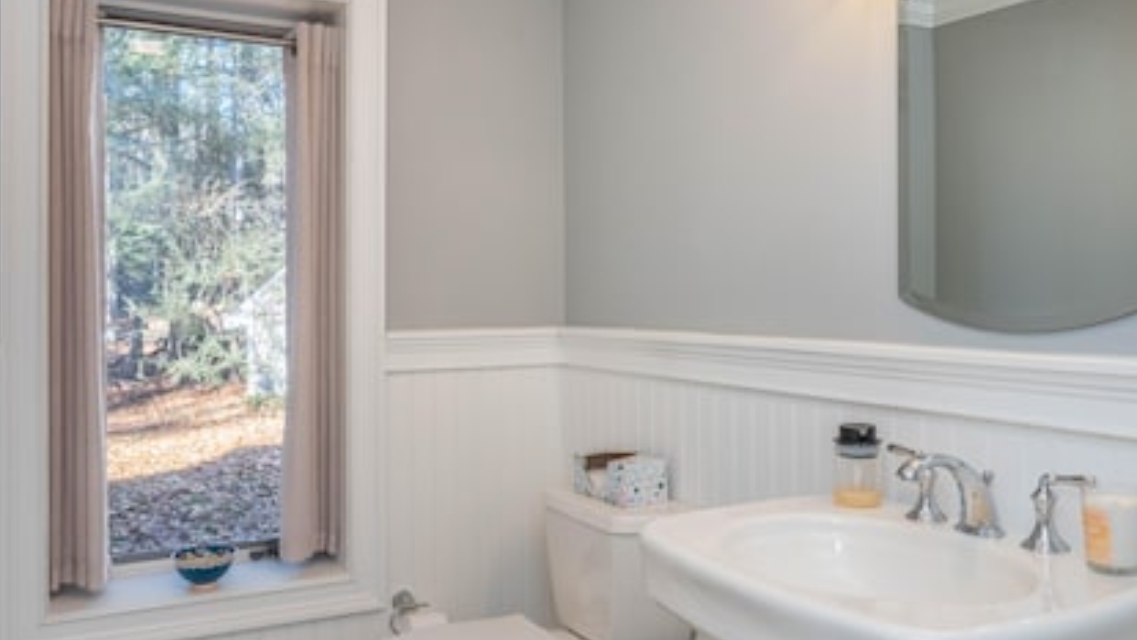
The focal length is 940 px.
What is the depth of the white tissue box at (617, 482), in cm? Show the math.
Edges: (574, 479), (671, 479)
Physical size ≈ 22.6 cm
Apparent size = 671 − 574 = 97 px
Depth = focal length × physical size / apparent size = 940 × 22.6 / 97 = 219.0 cm
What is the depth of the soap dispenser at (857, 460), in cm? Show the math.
Edges: (858, 421), (857, 509)
Physical size ≈ 15.1 cm
Apparent size = √((858 − 857)² + (509 − 421)²) = 88 px
Depth = focal length × physical size / apparent size = 940 × 15.1 / 88 = 161.3 cm
